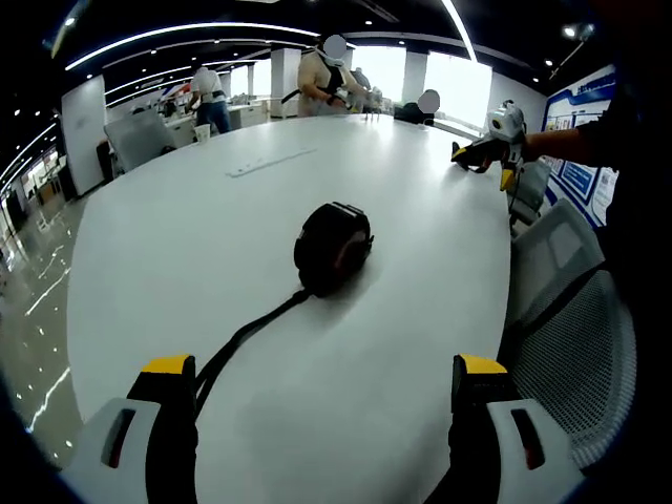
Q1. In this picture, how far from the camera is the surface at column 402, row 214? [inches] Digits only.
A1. 15

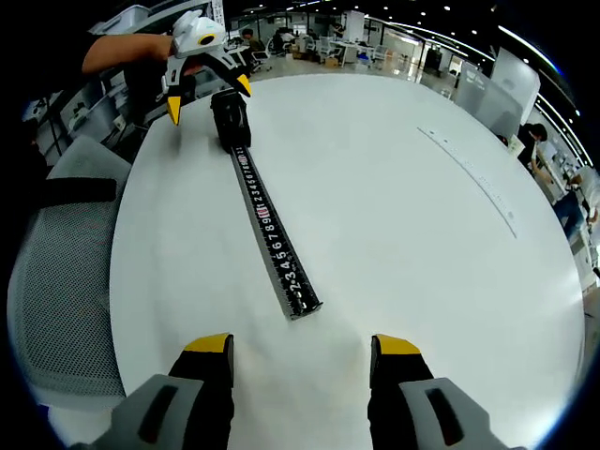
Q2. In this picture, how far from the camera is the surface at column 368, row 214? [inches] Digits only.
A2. 8

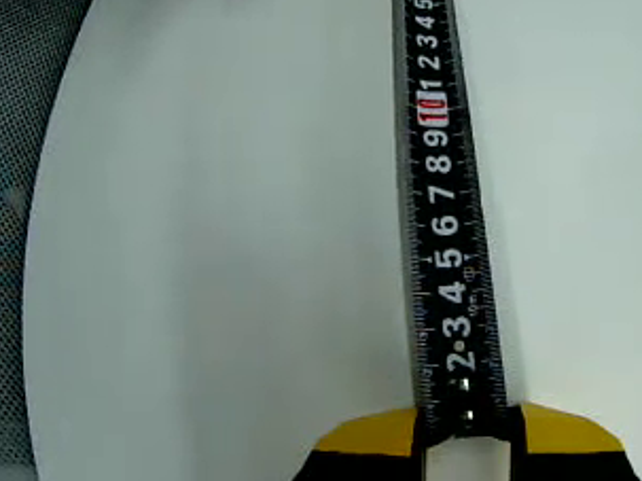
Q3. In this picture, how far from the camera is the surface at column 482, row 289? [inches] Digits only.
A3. 5

